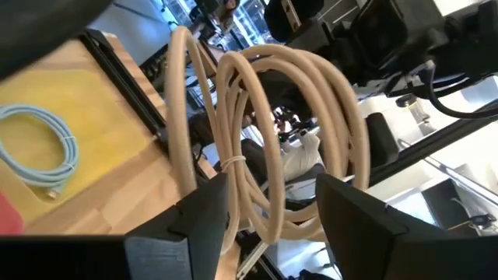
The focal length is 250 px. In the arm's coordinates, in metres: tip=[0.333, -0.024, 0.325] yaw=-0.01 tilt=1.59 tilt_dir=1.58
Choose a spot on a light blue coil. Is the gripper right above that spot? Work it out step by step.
Light blue coil: at (39, 148)
Going straight down, the gripper lands: below the image
Error right in the image: about -0.140 m
Error up in the image: about 0.267 m
Image right, in the arm's axes = (cos(yaw), sin(yaw)) = (cos(-0.01), sin(-0.01)) = (1.000, -0.010)
Image up, in the arm's axes = (-sin(yaw), cos(yaw)) = (0.010, 1.000)
Move = error right * image right + error up * image up = -0.140 * (1.000, -0.010) + 0.267 * (0.010, 1.000) = (-0.137, 0.268) m
New position = tip + move = (0.333, -0.024) + (-0.137, 0.268) = (0.196, 0.244) m
Length of the move = sqrt((-0.137)^2 + 0.268^2) = 0.301 m
Lined up (within 0.02 m)? 0.301 >= 0.02, so no
